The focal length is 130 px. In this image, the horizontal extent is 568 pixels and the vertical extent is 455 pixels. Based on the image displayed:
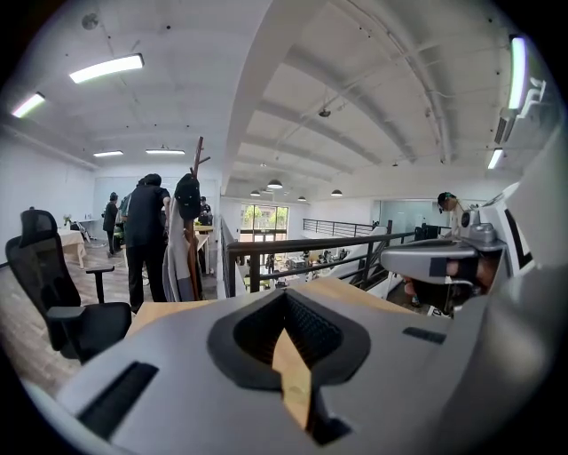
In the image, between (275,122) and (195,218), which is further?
(275,122)

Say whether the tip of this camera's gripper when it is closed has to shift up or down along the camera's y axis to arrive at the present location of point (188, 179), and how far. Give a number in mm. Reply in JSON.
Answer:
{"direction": "up", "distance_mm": 317}

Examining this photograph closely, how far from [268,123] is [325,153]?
243.0 centimetres

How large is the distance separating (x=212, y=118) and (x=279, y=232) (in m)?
5.127

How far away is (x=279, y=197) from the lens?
20.830 feet

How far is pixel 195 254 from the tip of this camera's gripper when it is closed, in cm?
97.2

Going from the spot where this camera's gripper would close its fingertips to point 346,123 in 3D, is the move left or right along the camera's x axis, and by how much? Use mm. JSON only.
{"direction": "right", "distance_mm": 1617}

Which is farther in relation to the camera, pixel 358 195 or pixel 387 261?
pixel 358 195

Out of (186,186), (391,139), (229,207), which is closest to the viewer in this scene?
(186,186)

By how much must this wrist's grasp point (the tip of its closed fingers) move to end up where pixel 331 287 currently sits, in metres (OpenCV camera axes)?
(0.305, 0.351, 0.665)

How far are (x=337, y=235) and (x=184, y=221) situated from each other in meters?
6.117

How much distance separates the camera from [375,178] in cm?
470.9

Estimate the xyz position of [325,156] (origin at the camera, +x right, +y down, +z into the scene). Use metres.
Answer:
(1.683, -2.658, 4.781)

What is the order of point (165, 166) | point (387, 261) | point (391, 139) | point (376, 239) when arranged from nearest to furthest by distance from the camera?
point (387, 261)
point (376, 239)
point (391, 139)
point (165, 166)

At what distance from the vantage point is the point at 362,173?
16.664 ft

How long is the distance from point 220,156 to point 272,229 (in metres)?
3.864

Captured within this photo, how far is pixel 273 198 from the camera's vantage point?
627.2 cm

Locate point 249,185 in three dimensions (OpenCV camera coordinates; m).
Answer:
(-1.571, -1.874, 6.154)

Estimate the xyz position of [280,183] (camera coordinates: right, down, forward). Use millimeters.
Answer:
(-80, -1294, 4111)

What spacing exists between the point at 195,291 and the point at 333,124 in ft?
13.672

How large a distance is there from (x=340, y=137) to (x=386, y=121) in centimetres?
143.4

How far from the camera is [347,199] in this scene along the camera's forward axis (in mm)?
5717

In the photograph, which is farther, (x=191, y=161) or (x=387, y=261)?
(x=191, y=161)

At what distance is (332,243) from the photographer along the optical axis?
1071mm

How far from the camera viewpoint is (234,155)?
198.4 cm

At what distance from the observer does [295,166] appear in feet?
17.410

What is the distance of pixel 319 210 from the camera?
6.530 metres
